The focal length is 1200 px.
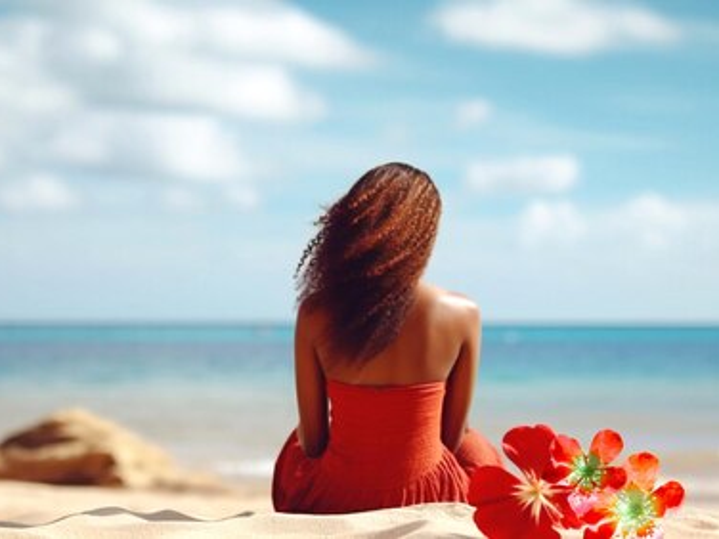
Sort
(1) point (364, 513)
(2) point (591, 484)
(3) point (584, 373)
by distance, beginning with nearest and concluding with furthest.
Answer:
(2) point (591, 484), (1) point (364, 513), (3) point (584, 373)

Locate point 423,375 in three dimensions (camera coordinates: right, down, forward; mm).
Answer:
(209, 346, 3904)

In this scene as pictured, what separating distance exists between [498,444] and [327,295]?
10.2 metres

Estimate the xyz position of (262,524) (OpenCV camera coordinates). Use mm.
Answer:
(-278, 735, 3458)

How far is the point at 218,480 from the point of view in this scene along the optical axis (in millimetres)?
9675

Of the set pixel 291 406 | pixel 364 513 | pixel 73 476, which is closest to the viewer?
pixel 364 513

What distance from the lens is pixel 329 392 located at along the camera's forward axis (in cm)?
400

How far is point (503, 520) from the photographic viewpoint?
2943mm

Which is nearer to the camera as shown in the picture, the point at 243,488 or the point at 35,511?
the point at 35,511

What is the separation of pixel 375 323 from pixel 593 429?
11.2 meters

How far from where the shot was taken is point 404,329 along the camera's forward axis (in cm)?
384

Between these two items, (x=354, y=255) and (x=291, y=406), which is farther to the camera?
(x=291, y=406)

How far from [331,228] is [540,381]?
22230mm

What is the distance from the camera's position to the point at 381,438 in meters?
3.94

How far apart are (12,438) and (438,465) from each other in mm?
5538

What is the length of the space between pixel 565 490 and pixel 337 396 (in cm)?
123

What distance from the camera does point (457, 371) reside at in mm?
4016

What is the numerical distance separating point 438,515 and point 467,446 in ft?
2.05

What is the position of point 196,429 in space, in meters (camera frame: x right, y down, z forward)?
(-1.99, 1.95, 14.70)

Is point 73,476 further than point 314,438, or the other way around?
point 73,476

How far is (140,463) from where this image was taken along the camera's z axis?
8.53 metres

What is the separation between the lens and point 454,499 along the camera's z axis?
402cm

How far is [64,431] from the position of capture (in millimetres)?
8639
